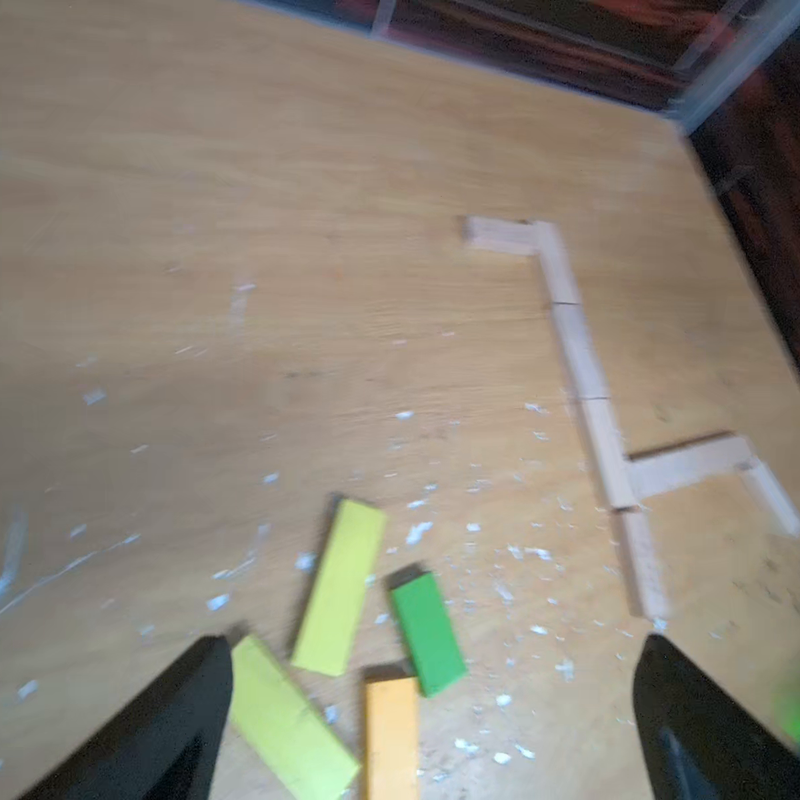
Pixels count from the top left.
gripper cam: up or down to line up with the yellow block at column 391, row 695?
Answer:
down
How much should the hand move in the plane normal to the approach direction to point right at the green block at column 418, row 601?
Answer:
0.1 in left; 5.4 in down
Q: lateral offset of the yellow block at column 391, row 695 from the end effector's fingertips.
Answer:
0.7 in left
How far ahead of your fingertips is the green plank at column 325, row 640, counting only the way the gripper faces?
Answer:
4.2 in
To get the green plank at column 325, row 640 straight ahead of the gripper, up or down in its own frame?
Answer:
down
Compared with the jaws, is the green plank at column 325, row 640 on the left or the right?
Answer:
left
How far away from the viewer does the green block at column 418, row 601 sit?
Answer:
10.8 in
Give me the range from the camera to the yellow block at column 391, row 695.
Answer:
10.0 in
